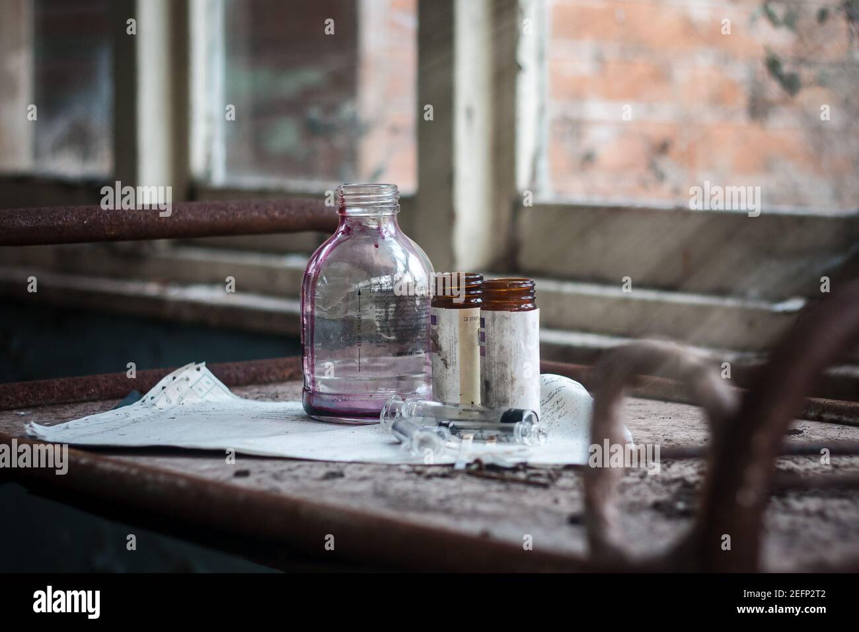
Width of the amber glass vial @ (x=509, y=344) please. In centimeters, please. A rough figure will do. about 3 centimeters
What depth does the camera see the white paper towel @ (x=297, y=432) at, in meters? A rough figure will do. about 0.88 meters
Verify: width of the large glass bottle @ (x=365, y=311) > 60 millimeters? yes
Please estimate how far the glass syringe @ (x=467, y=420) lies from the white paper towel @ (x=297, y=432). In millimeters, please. about 101 millimeters
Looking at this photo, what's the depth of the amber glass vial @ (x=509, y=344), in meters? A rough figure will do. about 0.86 meters
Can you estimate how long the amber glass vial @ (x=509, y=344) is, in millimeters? about 74 millimeters
